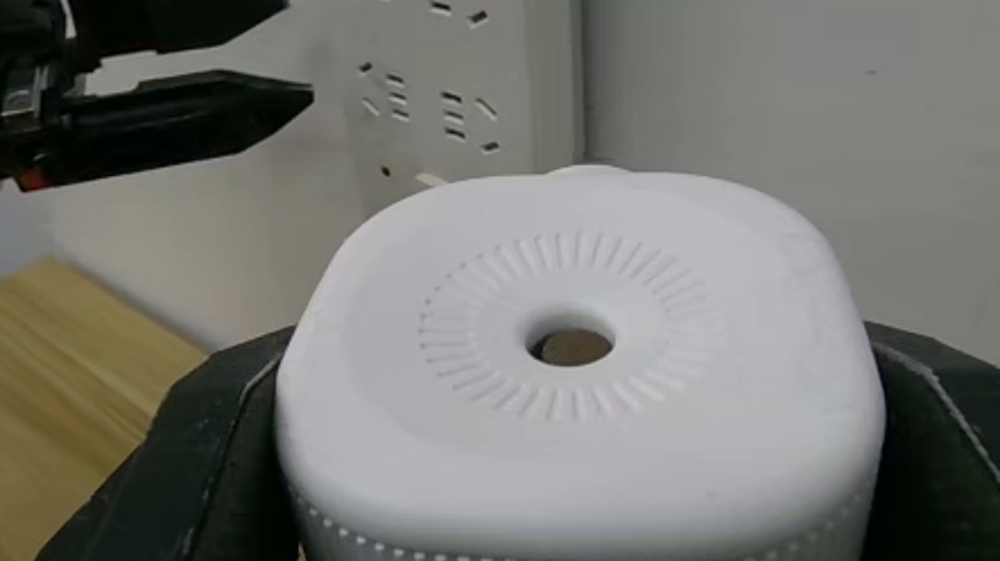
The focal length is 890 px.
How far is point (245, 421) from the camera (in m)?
0.08
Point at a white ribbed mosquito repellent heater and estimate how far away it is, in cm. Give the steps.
Position in the image: (582, 412)
Edge pixels: (284, 460), (866, 503)
Span in the image = √((866 - 284)² + (503 - 460)²) = 584 px
True span ≈ 4.8 cm
Distance = focal length · true span / span in the image = 890 · 4.8 / 584 = 7.3 cm
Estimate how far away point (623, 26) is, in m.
0.25
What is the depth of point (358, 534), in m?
0.07
